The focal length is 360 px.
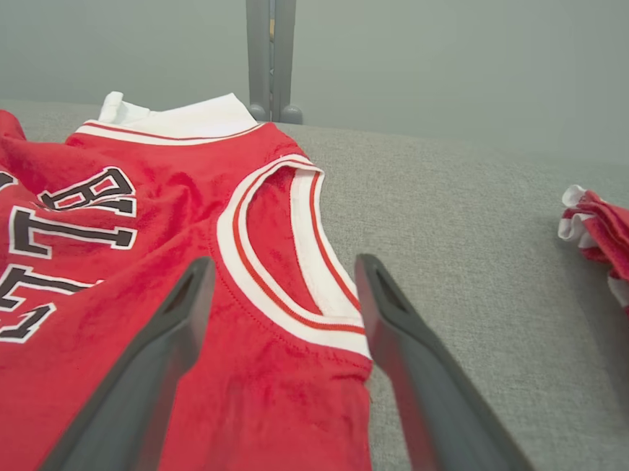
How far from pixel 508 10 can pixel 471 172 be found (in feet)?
1.24

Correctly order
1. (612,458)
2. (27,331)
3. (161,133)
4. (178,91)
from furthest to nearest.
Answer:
(178,91) > (161,133) > (612,458) > (27,331)

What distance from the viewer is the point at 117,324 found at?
0.503ft

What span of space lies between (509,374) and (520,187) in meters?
0.18

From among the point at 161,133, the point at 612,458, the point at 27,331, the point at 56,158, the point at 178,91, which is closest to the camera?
the point at 27,331

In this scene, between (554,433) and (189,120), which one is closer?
(554,433)

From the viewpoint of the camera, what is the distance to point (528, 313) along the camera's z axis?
20.7 cm

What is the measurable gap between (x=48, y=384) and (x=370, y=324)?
0.14 meters

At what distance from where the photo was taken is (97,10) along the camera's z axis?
52.5cm

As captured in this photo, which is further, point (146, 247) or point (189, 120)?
point (189, 120)

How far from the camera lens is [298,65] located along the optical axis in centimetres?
59.7

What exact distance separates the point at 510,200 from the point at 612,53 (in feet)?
1.58

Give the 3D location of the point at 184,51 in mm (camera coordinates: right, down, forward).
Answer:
(-217, -309, 573)

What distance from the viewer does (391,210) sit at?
0.26 metres

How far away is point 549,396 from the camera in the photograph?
17.5 cm

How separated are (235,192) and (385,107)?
48.8 cm

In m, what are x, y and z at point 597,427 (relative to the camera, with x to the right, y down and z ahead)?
(0.126, 0.086, 0.169)

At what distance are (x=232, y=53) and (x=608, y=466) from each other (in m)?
0.64

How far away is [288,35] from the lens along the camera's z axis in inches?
22.17

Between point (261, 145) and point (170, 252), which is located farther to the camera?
point (261, 145)

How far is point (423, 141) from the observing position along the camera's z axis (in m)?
0.35

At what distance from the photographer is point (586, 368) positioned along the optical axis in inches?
7.43

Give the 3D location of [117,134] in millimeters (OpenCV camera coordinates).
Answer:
(-154, -80, 263)
